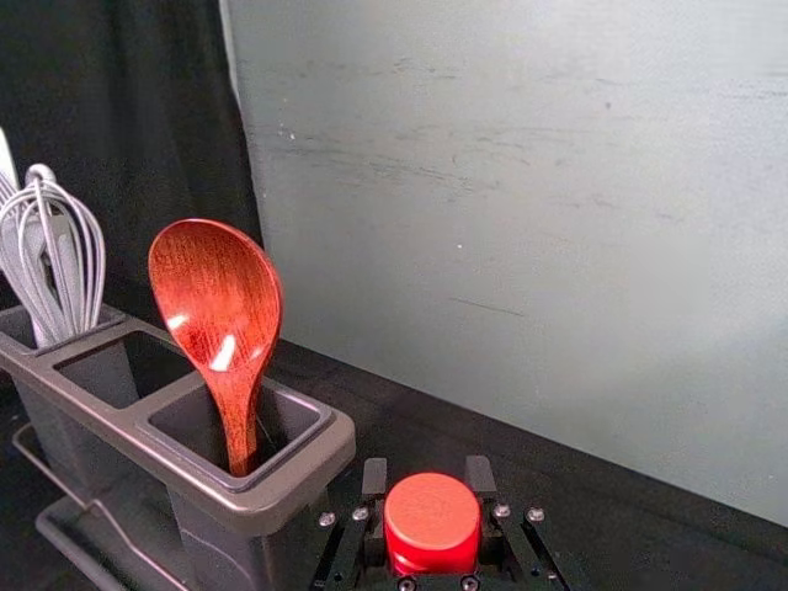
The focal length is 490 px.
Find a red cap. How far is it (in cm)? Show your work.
Pixel: (431, 511)
Edge pixels: (384, 524), (480, 522)
Span in the image = √((480 − 384)² + (524 − 522)²) = 96 px
Physical span ≈ 2.6 cm
Distance = focal length × physical span / span in the image = 490 × 2.6 / 96 = 13.3 cm
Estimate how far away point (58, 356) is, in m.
0.238
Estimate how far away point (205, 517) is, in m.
0.197
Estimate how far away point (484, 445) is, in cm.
40.7
